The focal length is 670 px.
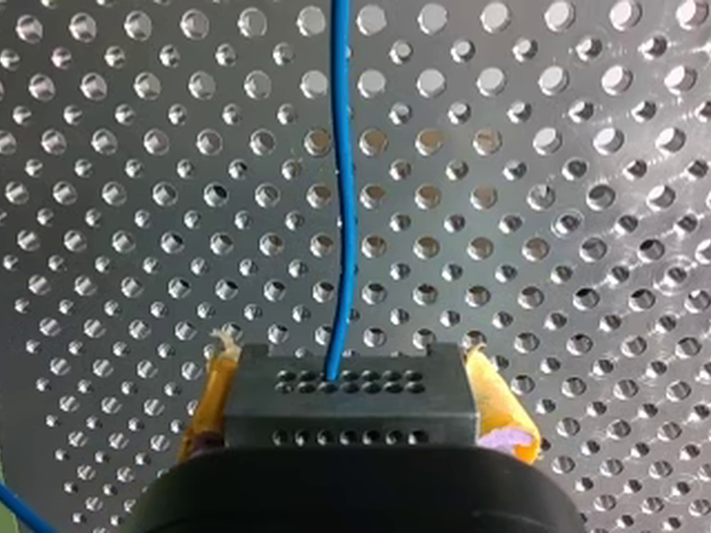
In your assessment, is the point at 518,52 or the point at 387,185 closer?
the point at 518,52

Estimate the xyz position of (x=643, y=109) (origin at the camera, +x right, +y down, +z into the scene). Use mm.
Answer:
(98, -53, 232)

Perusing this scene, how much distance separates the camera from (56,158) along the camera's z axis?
0.255m

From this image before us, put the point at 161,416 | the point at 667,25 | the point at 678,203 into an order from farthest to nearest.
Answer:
the point at 161,416 → the point at 678,203 → the point at 667,25

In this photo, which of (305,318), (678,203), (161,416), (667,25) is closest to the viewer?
(667,25)

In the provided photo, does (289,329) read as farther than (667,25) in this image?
Yes

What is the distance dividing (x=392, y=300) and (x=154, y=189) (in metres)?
0.102

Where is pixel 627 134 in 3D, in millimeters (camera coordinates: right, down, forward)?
(92, -45, 232)

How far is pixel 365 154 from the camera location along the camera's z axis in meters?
0.243

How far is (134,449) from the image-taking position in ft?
1.022

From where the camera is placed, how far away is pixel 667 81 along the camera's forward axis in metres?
0.225

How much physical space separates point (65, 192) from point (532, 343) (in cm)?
19.5

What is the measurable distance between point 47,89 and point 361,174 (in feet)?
0.389

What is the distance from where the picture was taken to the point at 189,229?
262 mm

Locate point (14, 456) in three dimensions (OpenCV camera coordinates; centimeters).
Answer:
(-16.6, 9.3, 32.1)

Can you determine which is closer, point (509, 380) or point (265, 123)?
point (265, 123)

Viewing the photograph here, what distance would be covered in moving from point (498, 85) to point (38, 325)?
21.3 cm

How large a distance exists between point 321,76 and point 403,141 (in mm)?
36

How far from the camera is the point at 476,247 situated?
25.6 cm

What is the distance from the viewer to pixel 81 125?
248 mm

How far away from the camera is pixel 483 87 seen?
230 millimetres

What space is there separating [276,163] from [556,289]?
116 millimetres

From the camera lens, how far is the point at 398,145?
24.0 cm
